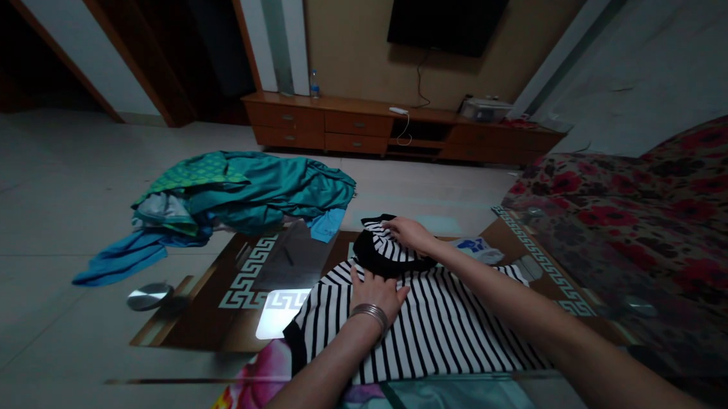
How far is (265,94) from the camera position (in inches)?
63.98

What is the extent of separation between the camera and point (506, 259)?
731mm

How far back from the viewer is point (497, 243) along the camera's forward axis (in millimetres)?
774

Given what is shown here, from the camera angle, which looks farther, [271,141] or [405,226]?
[271,141]

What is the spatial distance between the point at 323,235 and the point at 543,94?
2470 millimetres

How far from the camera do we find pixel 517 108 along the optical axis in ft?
6.118

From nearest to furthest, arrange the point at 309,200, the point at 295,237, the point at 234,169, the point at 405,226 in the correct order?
the point at 405,226 < the point at 234,169 < the point at 309,200 < the point at 295,237

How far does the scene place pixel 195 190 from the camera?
1.252 ft

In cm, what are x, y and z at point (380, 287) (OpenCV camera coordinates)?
(3.0, 19.3, 33.9)

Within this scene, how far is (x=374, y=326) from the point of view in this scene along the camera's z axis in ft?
0.903

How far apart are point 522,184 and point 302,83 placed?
1824 mm

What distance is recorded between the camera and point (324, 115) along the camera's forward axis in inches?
58.19

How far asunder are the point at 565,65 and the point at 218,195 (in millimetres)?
2614

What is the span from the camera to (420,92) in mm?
1735

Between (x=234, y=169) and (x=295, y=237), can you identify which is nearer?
(x=234, y=169)

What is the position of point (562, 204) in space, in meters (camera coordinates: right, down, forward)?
(0.905, 0.000, 0.867)

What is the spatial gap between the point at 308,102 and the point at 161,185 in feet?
5.629

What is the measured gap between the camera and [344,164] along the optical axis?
5.455 feet

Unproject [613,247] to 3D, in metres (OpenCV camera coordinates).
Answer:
(0.937, 0.218, 0.696)

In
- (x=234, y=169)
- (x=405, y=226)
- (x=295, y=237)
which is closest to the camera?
(x=405, y=226)

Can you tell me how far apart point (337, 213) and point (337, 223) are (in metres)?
0.041

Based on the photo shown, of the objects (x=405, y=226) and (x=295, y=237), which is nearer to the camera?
(x=405, y=226)

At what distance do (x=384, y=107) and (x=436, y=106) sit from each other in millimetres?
534
